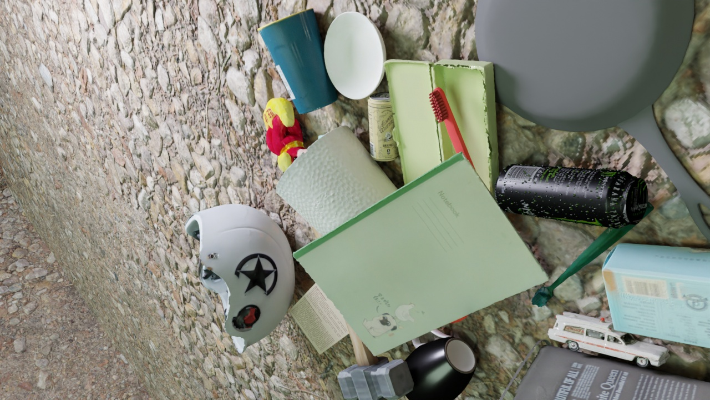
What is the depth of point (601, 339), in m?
0.527
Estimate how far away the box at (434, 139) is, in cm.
58.5
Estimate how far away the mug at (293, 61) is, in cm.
67.9
